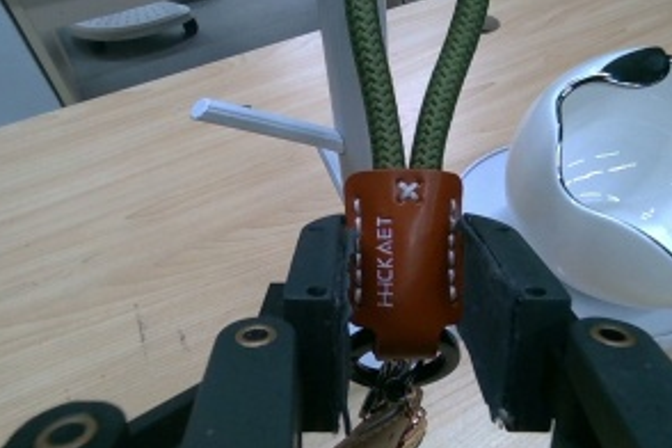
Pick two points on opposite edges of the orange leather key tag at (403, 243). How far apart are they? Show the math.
Physical span ≈ 3.6 cm
Opposite edges: (403, 170), (403, 357)
Apparent span = 357 - 170 = 187 px
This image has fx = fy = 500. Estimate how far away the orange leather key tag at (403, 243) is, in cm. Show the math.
Distance = focal length · physical span / apparent span = 500 · 3.6 / 187 = 9.6 cm
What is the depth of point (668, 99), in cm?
27.1
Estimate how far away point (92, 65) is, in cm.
169.4
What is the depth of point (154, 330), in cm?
28.0
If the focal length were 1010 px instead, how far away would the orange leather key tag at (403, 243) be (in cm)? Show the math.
Distance = focal length · physical span / apparent span = 1010 · 3.6 / 187 = 19.4 cm
